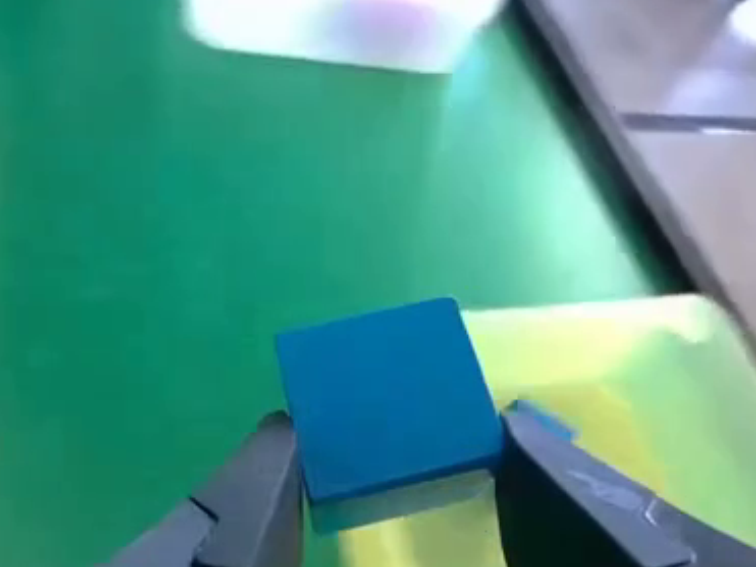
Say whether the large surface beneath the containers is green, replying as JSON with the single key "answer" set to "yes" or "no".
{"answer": "yes"}

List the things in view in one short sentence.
A gripper holding a blue block, a yellow-green tray with a small blue item in it, a whitish container, a green surface and a grey area beside it.

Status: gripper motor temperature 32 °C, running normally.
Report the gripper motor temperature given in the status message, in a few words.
32 °C

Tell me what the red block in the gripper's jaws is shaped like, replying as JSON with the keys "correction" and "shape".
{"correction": "The block in the jaws is blue, not red.", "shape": "box-like"}

closer one? the yellow-green tray near 693,433 / the blue block near 390,402
Tell me briefly.
Should be the blue block.

